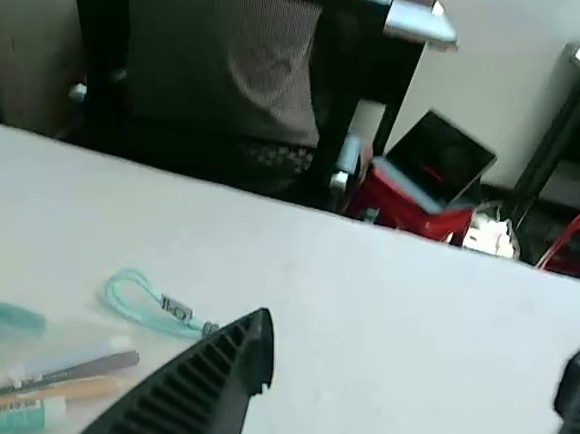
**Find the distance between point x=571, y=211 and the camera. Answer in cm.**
around 239.2 centimeters

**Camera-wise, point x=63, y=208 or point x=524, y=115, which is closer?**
point x=63, y=208

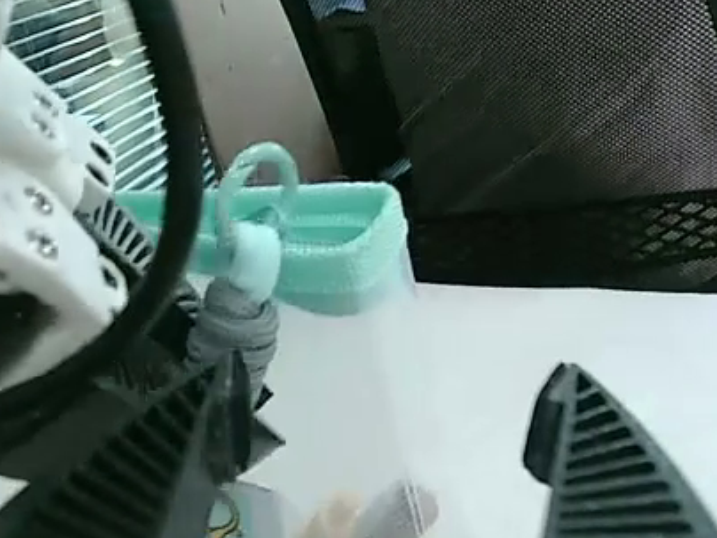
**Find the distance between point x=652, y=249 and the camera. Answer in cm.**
around 84.0 centimeters

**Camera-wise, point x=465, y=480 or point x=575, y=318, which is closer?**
point x=465, y=480

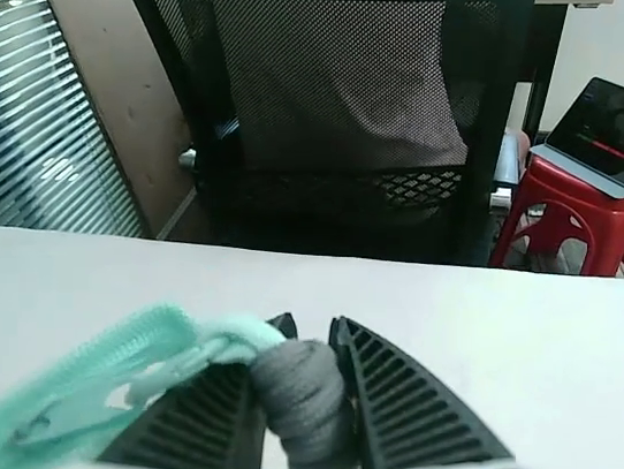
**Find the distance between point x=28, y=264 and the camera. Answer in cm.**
around 51.7 centimeters

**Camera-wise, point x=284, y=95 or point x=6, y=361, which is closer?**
point x=6, y=361

